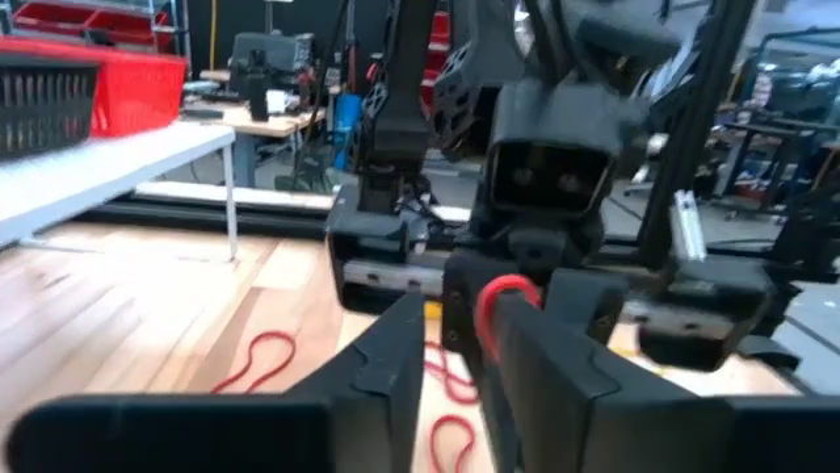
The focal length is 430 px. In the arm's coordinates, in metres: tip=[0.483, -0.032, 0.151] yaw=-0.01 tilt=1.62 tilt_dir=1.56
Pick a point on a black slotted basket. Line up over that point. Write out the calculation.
Black slotted basket: at (47, 86)
Going straight down, the gripper lands: below the image
Offset right in the image: about -0.233 m
Offset up in the image: about 0.159 m
Image right, in the arm's axes = (cos(yaw), sin(yaw)) = (cos(-0.01), sin(-0.01)) = (1.000, -0.010)
Image up, in the arm's axes = (-sin(yaw), cos(yaw)) = (0.010, 1.000)
Move = offset right * image right + offset up * image up = -0.233 * (1.000, -0.010) + 0.159 * (0.010, 1.000) = (-0.231, 0.161) m
Target = tip + move = (0.483, -0.032) + (-0.231, 0.161) = (0.252, 0.129) m
Length of the move = sqrt((-0.231)^2 + 0.161^2) = 0.282 m
Lined up to begin with (within 0.02 m)? 0.282 >= 0.02, so no
